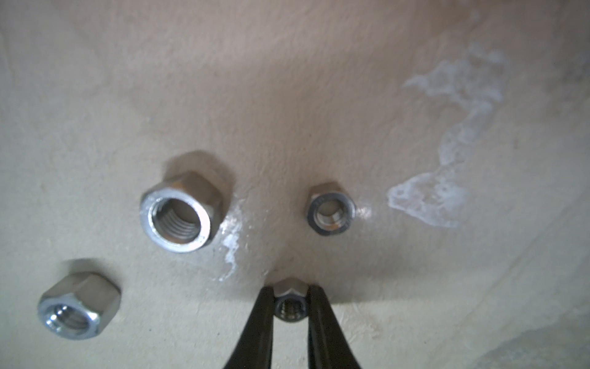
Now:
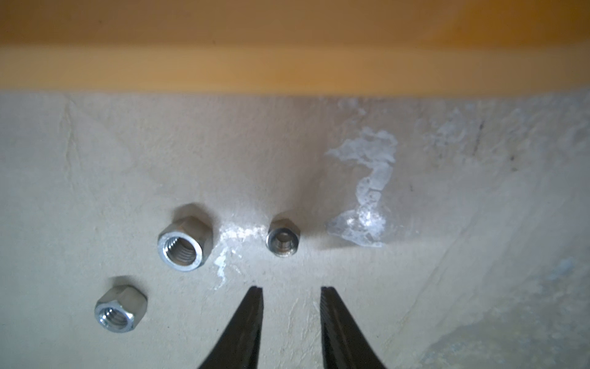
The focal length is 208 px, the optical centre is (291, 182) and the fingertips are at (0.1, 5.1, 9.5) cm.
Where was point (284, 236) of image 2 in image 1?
[328, 207]
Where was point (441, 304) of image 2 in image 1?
[512, 304]
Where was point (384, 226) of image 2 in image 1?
[466, 198]
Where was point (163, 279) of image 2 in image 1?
[145, 264]
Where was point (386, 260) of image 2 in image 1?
[458, 245]
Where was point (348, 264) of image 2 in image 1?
[408, 249]
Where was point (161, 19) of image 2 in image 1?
out of view
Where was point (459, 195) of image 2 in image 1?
[576, 158]
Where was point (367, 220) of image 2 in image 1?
[445, 189]
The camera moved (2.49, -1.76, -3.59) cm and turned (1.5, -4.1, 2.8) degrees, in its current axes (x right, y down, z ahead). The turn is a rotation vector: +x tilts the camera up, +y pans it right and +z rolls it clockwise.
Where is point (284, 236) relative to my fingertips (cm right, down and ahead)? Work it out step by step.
In image 1: (328, 207)
Lens distortion: small
With the camera's turn undone = (328, 207) rotated by (-1.5, 4.1, -2.8) degrees = (345, 211)
Disparity in x = 345 − 284 = 61 px
Pixels from centre = 345 − 291 = 54 px
Depth = (focal length × move right − pixels from centre × move ahead) / disparity = (208 × 2.49 − 54 × (-3.59)) / 61 = (517.92 − (-193.86)) / 61 = 711.78 / 61 = 11.7 cm
Right of the camera ≈ -0.4 cm
Down from the camera ≈ 2.8 cm
From the fingertips = (right, down, depth) − fingertips = (-0.4, 2.8, 11.7) − (0.1, 5.1, 9.5) = (-0.5, -2.3, 2.2) cm
Between the fingers? no
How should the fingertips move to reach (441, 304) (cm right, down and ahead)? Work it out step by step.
In image 1: (512, 304)
Lens distortion: small
With the camera's turn undone = (512, 304) rotated by (-1.5, 4.1, -2.8) degrees = (557, 310)
Disparity in x = 557 − 441 = 116 px
Pixels from centre = 557 − 291 = 266 px
Depth = (focal length × move right − pixels from centre × move ahead) / disparity = (208 × 2.49 − 266 × (-3.59)) / 116 = (517.92 − (-954.94)) / 116 = 1472.86 / 116 = 12.7 cm
Right of the camera ≈ 9.2 cm
Down from the camera ≈ 7.0 cm
From the fingertips = (right, down, depth) − fingertips = (9.2, 7.0, 12.7) − (0.1, 5.1, 9.5) = (9.1, 1.9, 3.2) cm
Between the fingers? no
